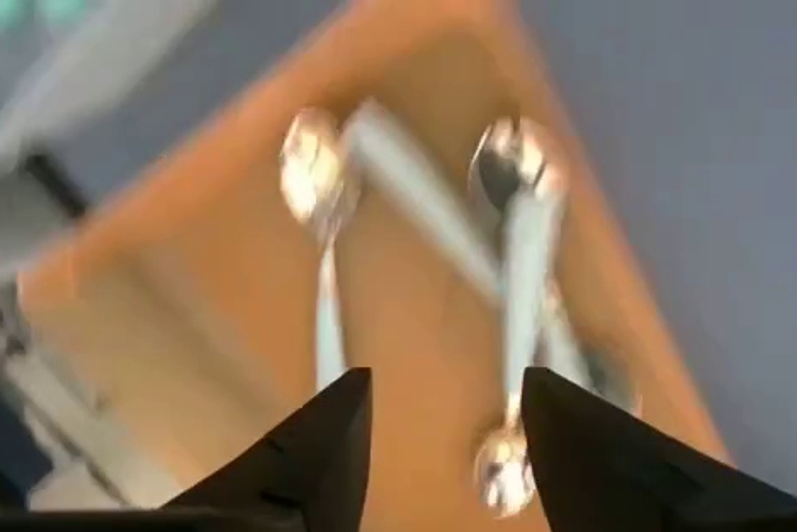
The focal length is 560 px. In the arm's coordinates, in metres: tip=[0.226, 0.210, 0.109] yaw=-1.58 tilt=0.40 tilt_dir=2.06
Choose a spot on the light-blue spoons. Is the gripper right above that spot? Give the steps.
Light-blue spoons: pixel (522, 255)
Where the gripper would land: (537, 227)
Offset right in the image: about -0.004 m
Offset up in the image: about -0.011 m
Image right, in the arm's axes = (cos(yaw), sin(yaw)) = (cos(-1.58), sin(-1.58)) = (-0.009, -1.000)
Image up, in the arm's axes = (-sin(yaw), cos(yaw)) = (1.000, -0.009)
Move = offset right * image right + offset up * image up = -0.004 * (-0.009, -1.000) + (-0.011) * (1.000, -0.009) = (-0.011, 0.004) m
Target = tip + move = (0.226, 0.210) + (-0.011, 0.004) = (0.215, 0.214) m
Distance to move = sqrt((-0.011)^2 + 0.004^2) = 0.012 m
Lined up (within 0.02 m)? 0.012 < 0.02, so yes
